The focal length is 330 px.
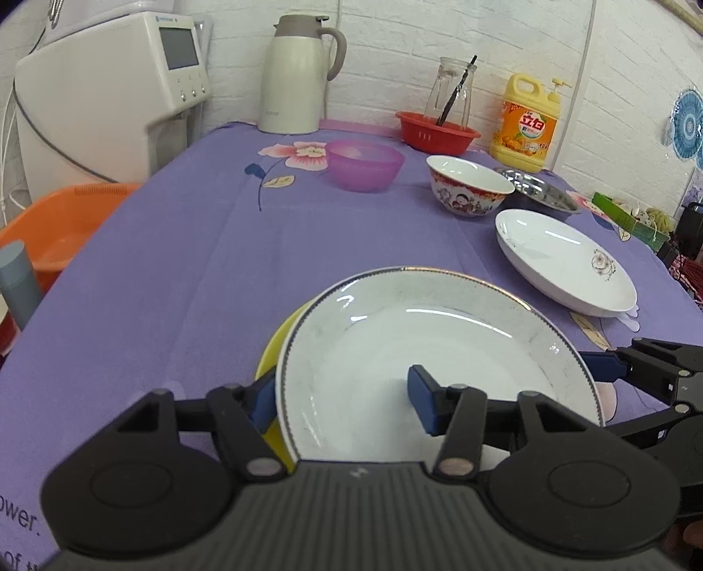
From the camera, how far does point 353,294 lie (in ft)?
0.595

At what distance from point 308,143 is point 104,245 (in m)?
0.395

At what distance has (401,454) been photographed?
136 mm

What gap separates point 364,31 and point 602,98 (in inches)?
28.20

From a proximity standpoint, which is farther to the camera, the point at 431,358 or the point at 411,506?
the point at 431,358

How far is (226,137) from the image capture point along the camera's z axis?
523 millimetres

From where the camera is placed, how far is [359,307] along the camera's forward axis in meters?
0.184

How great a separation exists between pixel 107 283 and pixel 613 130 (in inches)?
48.15

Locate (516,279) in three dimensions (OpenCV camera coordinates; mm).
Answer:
(145, -12, 284)

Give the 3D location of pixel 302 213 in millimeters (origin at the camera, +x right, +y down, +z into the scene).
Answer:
(-59, -78, 316)

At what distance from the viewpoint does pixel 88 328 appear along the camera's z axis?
0.527ft

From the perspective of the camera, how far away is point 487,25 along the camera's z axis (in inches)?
21.57

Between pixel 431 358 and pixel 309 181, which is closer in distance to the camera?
pixel 431 358

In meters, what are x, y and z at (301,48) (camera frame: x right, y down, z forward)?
(-0.115, -0.458, 0.485)

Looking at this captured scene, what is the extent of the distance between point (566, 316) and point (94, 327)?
37.3cm

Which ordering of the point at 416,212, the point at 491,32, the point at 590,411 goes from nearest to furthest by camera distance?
the point at 590,411 → the point at 416,212 → the point at 491,32

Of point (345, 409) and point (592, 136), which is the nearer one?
point (345, 409)

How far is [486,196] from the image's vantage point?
32.9cm

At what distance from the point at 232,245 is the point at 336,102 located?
581 millimetres

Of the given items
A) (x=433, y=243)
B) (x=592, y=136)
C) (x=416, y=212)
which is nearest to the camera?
(x=433, y=243)

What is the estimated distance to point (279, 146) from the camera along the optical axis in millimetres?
489

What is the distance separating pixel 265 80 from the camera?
0.526m

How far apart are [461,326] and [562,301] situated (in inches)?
4.59
